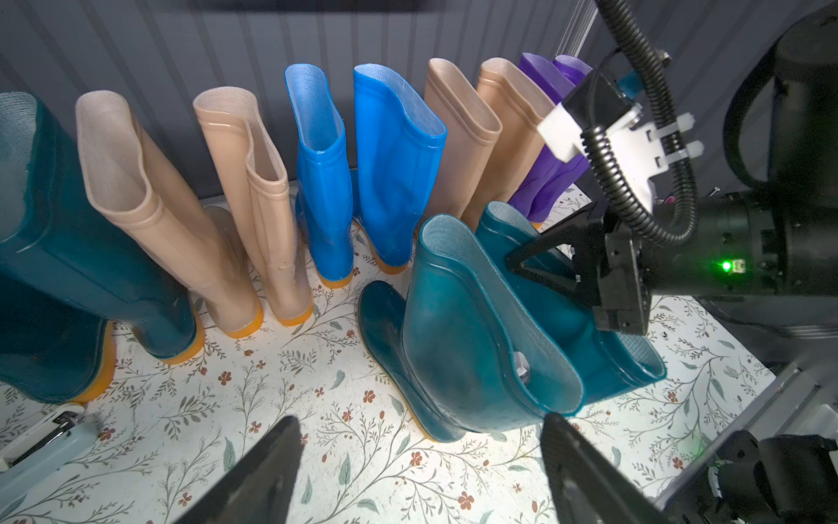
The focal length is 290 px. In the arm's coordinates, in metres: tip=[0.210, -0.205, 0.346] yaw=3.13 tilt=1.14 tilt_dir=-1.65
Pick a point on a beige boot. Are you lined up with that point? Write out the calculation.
Beige boot: pixel (141, 193)
Going straight down, the gripper lands at: (381, 486)
Offset right in the image ~ -0.207 m
Offset up in the image ~ 0.163 m
Image right, in the arm's axes = (cos(yaw), sin(yaw)) = (cos(3.13), sin(3.13)) = (-1.000, 0.012)
Image up, in the arm's axes = (-sin(yaw), cos(yaw)) = (-0.012, -1.000)
Move = offset right * image right + offset up * image up = -0.207 * (-1.000, 0.012) + 0.163 * (-0.012, -1.000) = (0.205, -0.165) m
Goal = tip + move = (0.210, -0.205) + (0.205, -0.165) = (0.415, -0.370) m
Distance to move = sqrt(0.205**2 + (-0.165)**2) = 0.263 m
Lined up (within 0.02 m)? 0.263 >= 0.02, so no
